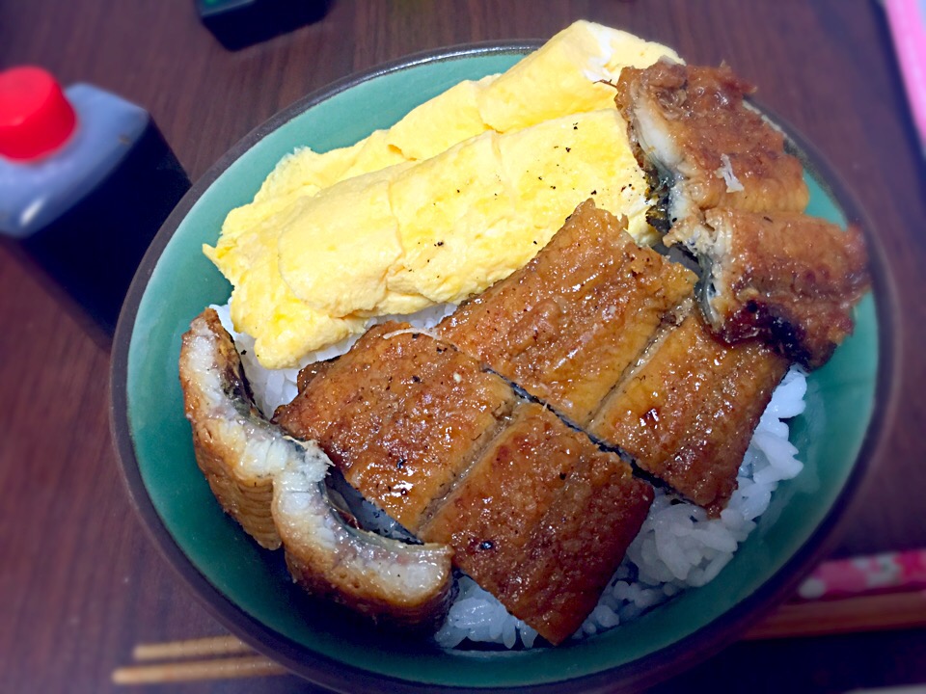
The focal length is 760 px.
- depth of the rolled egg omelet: 168 mm
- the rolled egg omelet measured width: 42 mm
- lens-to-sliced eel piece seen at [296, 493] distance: 143 mm
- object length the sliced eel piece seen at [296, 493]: 69 mm
